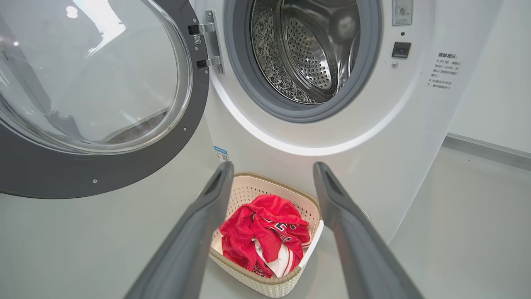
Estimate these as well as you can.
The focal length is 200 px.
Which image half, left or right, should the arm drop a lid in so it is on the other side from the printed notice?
left

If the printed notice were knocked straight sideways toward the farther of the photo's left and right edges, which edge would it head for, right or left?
left

